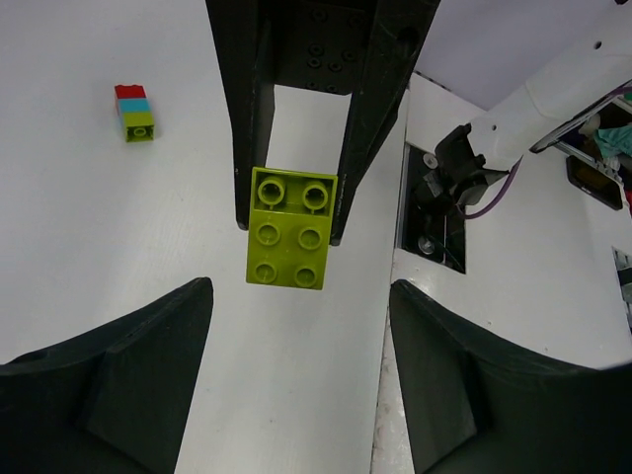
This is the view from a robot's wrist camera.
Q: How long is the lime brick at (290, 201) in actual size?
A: Measured end to end, the lime brick at (290, 201) is approximately 4.5 centimeters.
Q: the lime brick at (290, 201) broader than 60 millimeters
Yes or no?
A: No
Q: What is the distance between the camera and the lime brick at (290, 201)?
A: Relative to the camera, the lime brick at (290, 201) sits at a depth of 14.7 centimeters.
